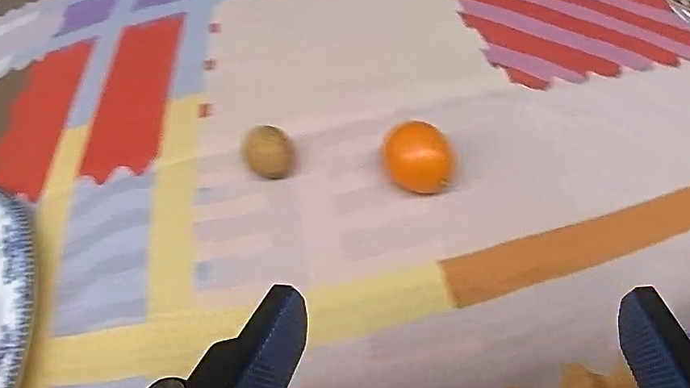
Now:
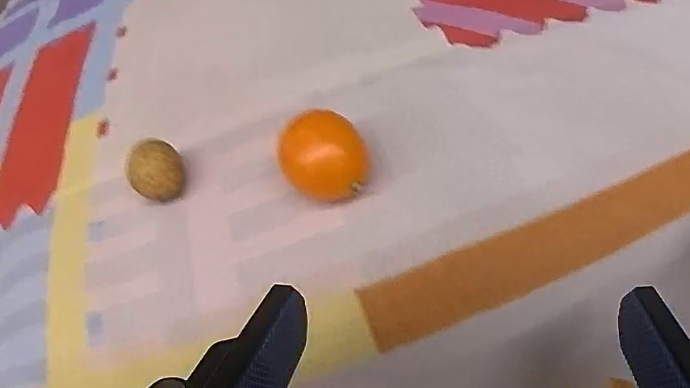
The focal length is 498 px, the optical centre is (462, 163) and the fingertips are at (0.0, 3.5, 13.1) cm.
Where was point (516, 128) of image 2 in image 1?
[562, 155]
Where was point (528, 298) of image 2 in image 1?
[567, 278]
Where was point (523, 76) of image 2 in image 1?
[569, 115]
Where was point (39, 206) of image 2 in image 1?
[138, 168]
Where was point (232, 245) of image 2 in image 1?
[336, 218]
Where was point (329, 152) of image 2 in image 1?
[429, 154]
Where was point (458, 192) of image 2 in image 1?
[518, 197]
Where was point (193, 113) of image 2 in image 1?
[295, 108]
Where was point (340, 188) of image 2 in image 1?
[432, 184]
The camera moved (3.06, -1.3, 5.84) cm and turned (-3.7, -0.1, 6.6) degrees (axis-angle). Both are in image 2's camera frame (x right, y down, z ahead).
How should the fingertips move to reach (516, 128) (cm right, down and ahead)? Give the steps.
Match in image 1: (562, 155)
Lens distortion: small
Corrected for the turn = (562, 155) rotated by (3.7, 0.1, -6.6) degrees = (560, 111)
Disparity in x = 560 − 516 = 44 px
Pixels from centre = 560 − 462 = 98 px
Depth = (focal length × move right − pixels from centre × move ahead) ÷ disparity = (498 × 3.06 − 98 × 5.84) ÷ 44 = (1523.88 − 572.32) ÷ 44 = 951.56 ÷ 44 = 21.6 cm
Right of the camera = (x − centre x) × depth ÷ focal length = (516 − 462) × 21.6 ÷ 498 = 2.3 cm
Down from the camera = (y − centre y) × depth ÷ focal length = (128 − 163) × 21.6 ÷ 498 = -1.5 cm
Offset = (right, down, depth) − fingertips = (2.3, -1.5, 21.6) − (0.0, 3.5, 13.1) = (2.3, -5.0, 8.5) cm
Would closing now pinch that exact spot? no
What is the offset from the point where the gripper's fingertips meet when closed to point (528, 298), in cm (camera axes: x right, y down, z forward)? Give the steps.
Match in image 1: (567, 278)
Lens distortion: small
Corrected for the turn = (567, 278) rotated by (3.7, 0.1, -6.6) degrees = (577, 232)
Disparity in y = 232 − 298 = -66 px
Pixels from centre = 232 − 163 = 69 px
Depth = (focal length × move down − pixels from centre × move ahead) ÷ disparity = (498 × (-1.3) − 69 × 5.84) ÷ (-66) = (-647.4 − 402.96) ÷ (-66) = -1050.36 ÷ (-66) = 15.9 cm
Right of the camera ≈ 2.2 cm
Down from the camera ≈ 4.5 cm
Offset = (right, down, depth) − fingertips = (2.2, 4.5, 15.9) − (0.0, 3.5, 13.1) = (2.2, 1.0, 2.8) cm
Would closing now pinch that exact spot? no
